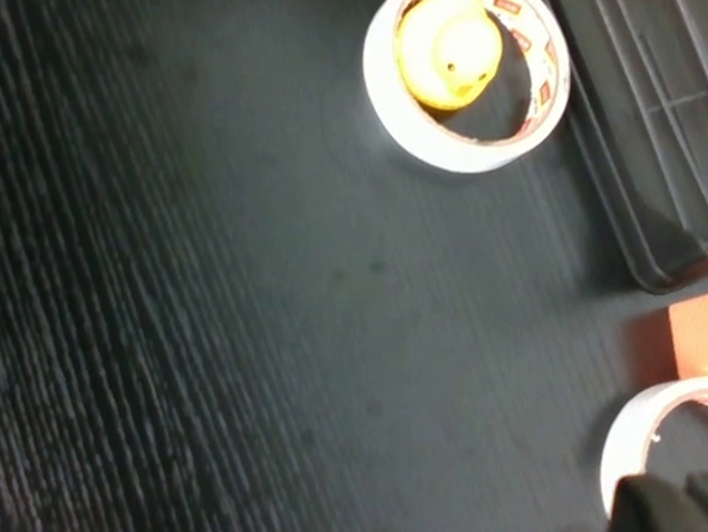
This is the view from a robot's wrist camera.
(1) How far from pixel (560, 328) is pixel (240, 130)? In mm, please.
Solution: 167
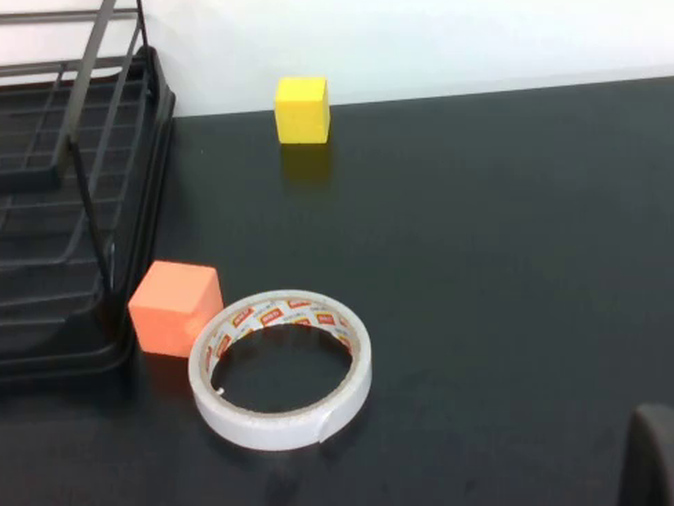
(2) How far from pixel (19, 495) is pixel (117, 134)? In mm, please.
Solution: 300
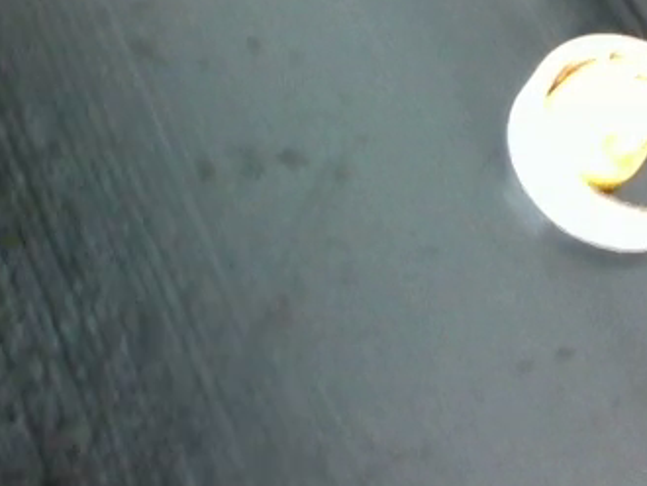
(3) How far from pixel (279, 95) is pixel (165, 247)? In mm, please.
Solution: 86
